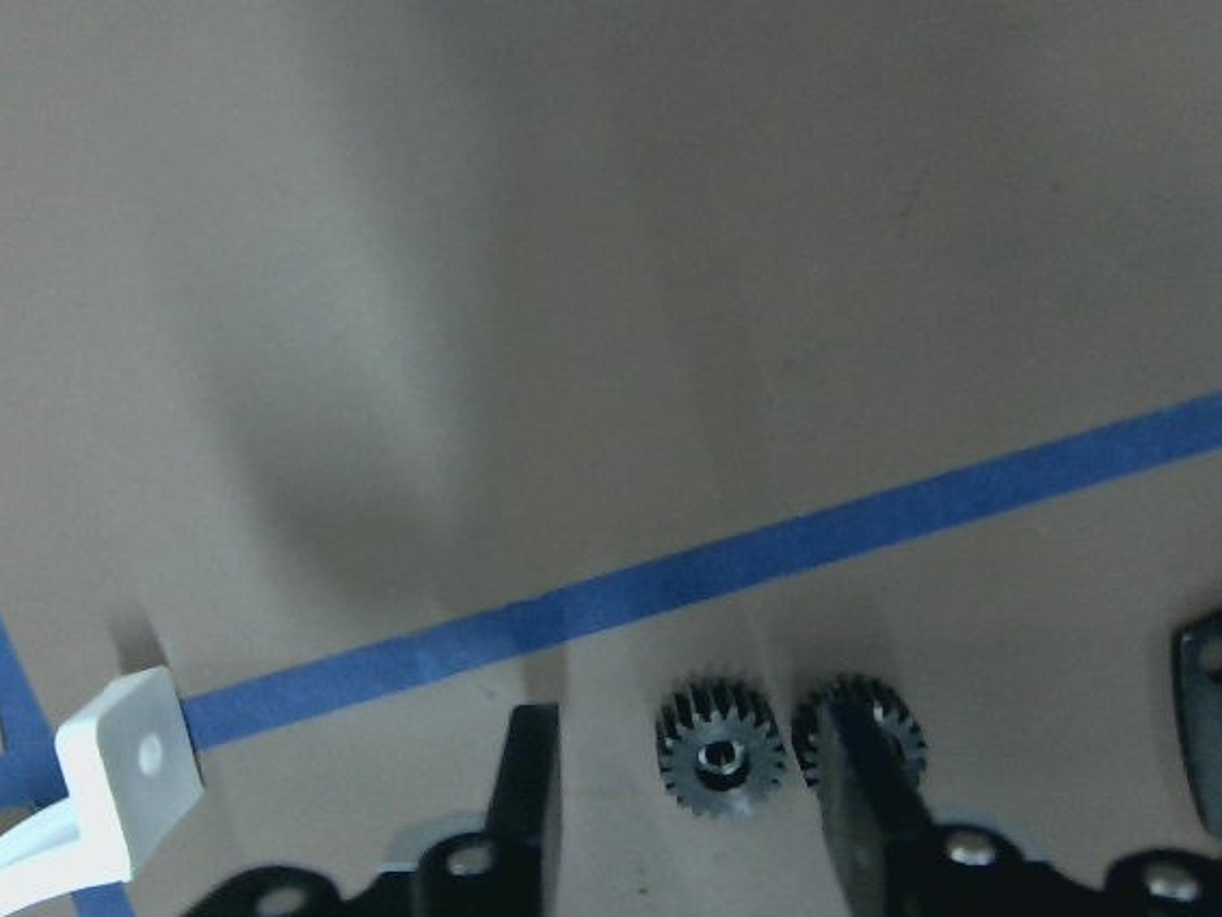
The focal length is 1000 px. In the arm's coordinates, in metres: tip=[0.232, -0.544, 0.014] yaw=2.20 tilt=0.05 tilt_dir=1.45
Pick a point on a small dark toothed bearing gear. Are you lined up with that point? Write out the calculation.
Small dark toothed bearing gear: at (723, 764)
Spot straight below the gripper: (680, 717)
Offset right in the image ≈ 0.008 m
Offset up in the image ≈ -0.009 m
Image right, in the arm's axes = (cos(yaw), sin(yaw)) = (cos(2.20), sin(2.20)) = (-0.589, 0.808)
Image up, in the arm's axes = (-sin(yaw), cos(yaw)) = (-0.808, -0.589)
Move = offset right * image right + offset up * image up = 0.008 * (-0.589, 0.808) + (-0.009) * (-0.808, -0.589) = (0.003, 0.012) m
New position = tip + move = (0.232, -0.544) + (0.003, 0.012) = (0.235, -0.532) m
Length of the move = sqrt(0.003^2 + 0.012^2) = 0.012 m
Lined up (within 0.02 m)? 0.012 < 0.02, so yes
